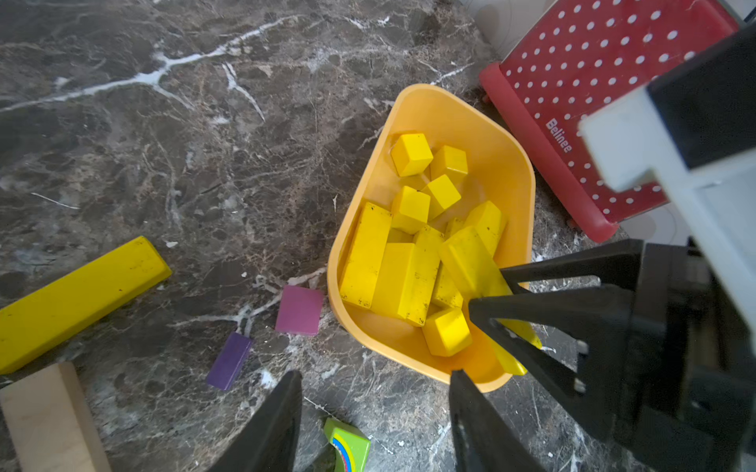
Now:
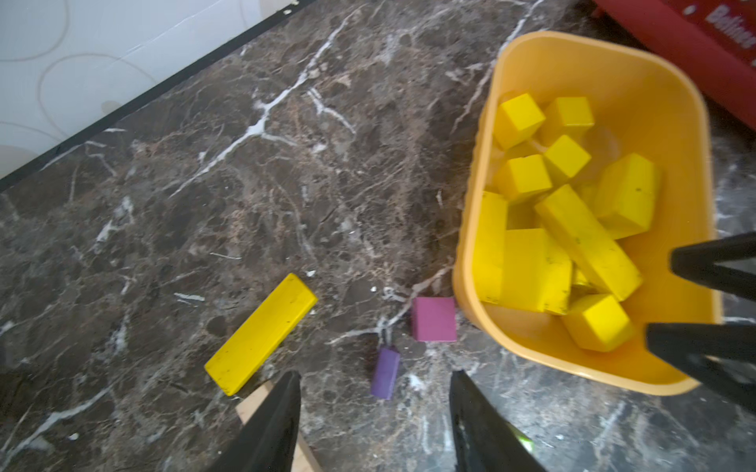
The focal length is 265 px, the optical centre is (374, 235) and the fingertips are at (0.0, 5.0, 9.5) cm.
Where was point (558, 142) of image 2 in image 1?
[439, 179]
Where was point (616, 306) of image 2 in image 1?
[462, 320]
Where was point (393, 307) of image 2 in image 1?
[261, 297]
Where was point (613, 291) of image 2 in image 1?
[462, 308]
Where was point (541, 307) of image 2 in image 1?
[404, 316]
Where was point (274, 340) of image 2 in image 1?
[91, 309]
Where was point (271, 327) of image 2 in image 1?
[92, 293]
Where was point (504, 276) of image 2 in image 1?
[377, 283]
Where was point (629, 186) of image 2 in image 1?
[483, 224]
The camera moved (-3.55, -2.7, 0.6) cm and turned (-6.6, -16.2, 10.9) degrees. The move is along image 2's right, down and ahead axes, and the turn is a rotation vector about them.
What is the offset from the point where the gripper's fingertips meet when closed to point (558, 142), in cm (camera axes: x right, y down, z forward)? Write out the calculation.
In image 1: (439, 179)
Lens distortion: small
Without the rotation = (439, 179) rotated by (6.6, 16.2, -10.9) degrees = (513, 116)
Parallax in x = 513 − 558 = -45 px
Pixels from centre = 513 − 374 = 139 px
Depth = (focal length × move right − pixels from centre × move ahead) ÷ parallax = (265 × (-3.55) − 139 × 0.6) ÷ (-45) = (-940.75 − 83.4) ÷ (-45) = -1024.15 ÷ (-45) = 22.8 cm
Right of the camera ≈ 15.9 cm
Down from the camera ≈ -7.4 cm
Offset = (right, down, depth) − fingertips = (15.9, -7.4, 22.8) − (0.0, 5.0, 9.5) = (15.9, -12.4, 13.3) cm
Would the fingertips close on that exact spot? no
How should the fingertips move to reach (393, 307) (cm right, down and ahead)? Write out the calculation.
In image 1: (261, 297)
Lens distortion: small
Without the rotation = (261, 297) rotated by (6.6, 16.2, -10.9) degrees = (353, 274)
Parallax in x = 353 − 393 = -40 px
Pixels from centre = 353 − 374 = -21 px
Depth = (focal length × move right − pixels from centre × move ahead) ÷ parallax = (265 × (-3.55) − (-21) × 0.6) ÷ (-40) = (-940.75 − (-12.6)) ÷ (-40) = -928.15 ÷ (-40) = 23.2 cm
Right of the camera ≈ 1.6 cm
Down from the camera ≈ 6.0 cm
Offset = (right, down, depth) − fingertips = (1.6, 6.0, 23.2) − (0.0, 5.0, 9.5) = (1.6, 1.0, 13.7) cm
Would the fingertips close on that exact spot? no
